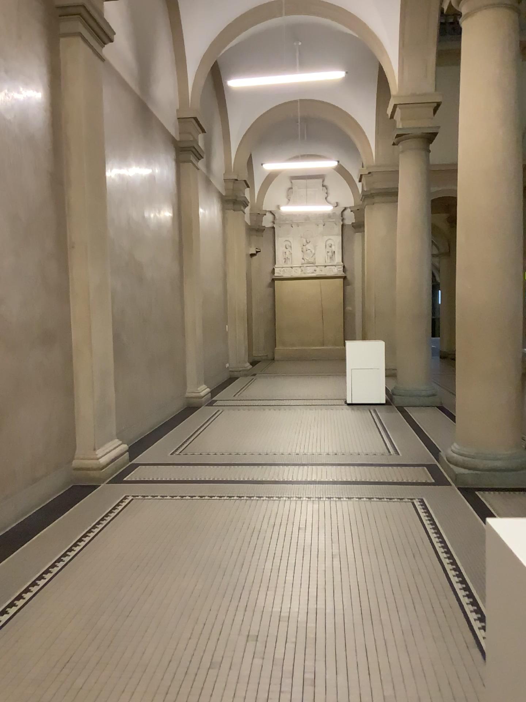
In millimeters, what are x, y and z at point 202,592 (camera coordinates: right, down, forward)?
(-324, 1282, 3072)

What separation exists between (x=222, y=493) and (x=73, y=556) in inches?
56.4

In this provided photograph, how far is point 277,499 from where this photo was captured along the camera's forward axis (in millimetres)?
4590

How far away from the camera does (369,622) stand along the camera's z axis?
9.03 feet

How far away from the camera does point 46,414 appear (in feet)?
15.9

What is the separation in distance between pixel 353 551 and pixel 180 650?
4.44 ft

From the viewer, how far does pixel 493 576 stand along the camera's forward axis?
1244 millimetres

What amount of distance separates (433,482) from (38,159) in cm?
405

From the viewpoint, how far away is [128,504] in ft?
14.8

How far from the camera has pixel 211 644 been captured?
2.60 m

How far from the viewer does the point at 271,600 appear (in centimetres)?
297

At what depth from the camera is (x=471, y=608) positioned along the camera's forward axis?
270cm

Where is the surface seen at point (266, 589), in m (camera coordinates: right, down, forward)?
(0.01, 1.27, 3.09)

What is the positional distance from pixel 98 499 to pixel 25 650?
6.73 feet

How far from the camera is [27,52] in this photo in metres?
4.35

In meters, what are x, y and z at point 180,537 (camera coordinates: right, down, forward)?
(-0.55, 1.24, 3.84)
